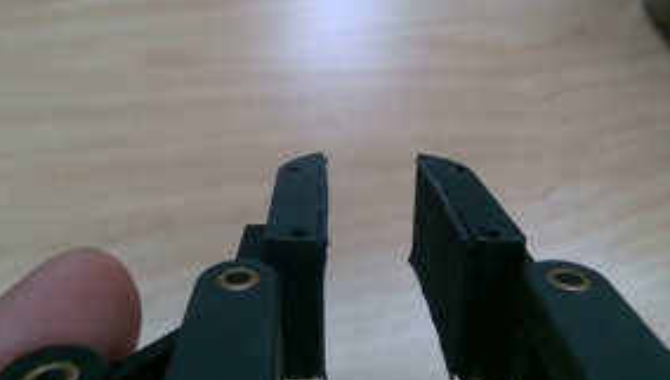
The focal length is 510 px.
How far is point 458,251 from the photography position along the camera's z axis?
0.258 feet

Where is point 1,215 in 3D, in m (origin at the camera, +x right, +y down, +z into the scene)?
(-0.114, 0.009, 0.172)

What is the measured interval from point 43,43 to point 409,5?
17.5 cm

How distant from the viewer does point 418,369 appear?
0.154 m

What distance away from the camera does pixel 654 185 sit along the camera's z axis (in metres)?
0.203

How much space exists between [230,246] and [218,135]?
0.162 feet

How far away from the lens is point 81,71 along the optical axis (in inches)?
8.43

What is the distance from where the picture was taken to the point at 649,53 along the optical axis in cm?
25.2

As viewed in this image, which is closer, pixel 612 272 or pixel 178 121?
pixel 612 272

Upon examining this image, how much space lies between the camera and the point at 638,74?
0.242 m

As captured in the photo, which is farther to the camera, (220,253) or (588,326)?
(220,253)

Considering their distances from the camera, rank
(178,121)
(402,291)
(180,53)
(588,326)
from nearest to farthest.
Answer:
(588,326)
(402,291)
(178,121)
(180,53)

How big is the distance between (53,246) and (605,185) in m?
0.202

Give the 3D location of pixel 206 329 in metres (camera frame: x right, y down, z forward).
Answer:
(-0.015, 0.017, 0.062)

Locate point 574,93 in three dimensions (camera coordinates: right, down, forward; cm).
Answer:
(10.8, -4.4, 23.0)

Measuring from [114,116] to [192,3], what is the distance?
8.0cm

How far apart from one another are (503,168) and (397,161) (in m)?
0.042

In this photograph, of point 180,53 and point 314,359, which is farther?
point 180,53

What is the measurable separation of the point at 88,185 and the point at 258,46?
0.320 ft

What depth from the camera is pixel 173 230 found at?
174 mm

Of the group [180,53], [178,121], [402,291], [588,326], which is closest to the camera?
[588,326]

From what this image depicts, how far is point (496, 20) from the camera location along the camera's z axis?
0.258 metres

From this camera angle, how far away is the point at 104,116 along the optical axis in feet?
0.658
